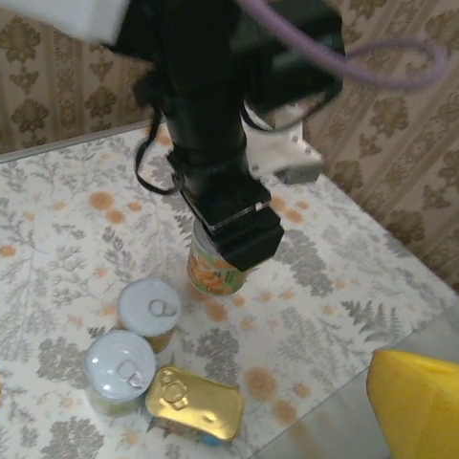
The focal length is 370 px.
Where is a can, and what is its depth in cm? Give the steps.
Position in the image: (200, 408)
Edge pixels: (148, 391), (240, 423)
Size in pixels = √((240 − 148)² + (423 − 391)²) = 97 px
Real size ≈ 10.0 cm
Distance from the camera = focal length × real size / size in pixels = 370 × 10.0 / 97 = 38.1 cm
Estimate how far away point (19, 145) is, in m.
0.71
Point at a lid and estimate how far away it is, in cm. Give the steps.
Position in the image: (120, 362)
Edge pixels: (85, 366), (155, 366)
Size in pixels = 155 − 85 = 70 px
Real size ≈ 7.2 cm
Distance from the camera = focal length × real size / size in pixels = 370 × 7.2 / 70 = 38.1 cm
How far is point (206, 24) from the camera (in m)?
0.19
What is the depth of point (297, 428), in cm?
43.5
